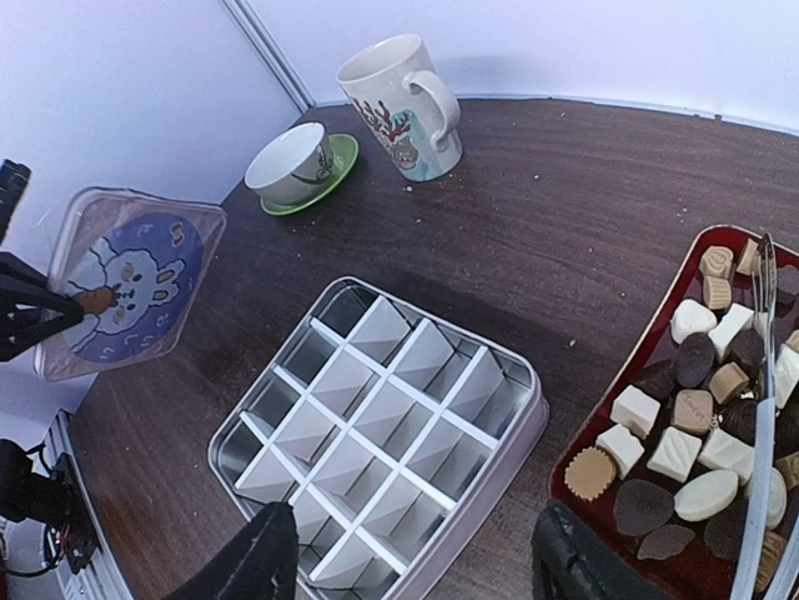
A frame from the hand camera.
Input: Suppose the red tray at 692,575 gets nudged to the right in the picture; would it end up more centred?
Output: No
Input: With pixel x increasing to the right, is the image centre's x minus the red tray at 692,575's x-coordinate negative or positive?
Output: Negative
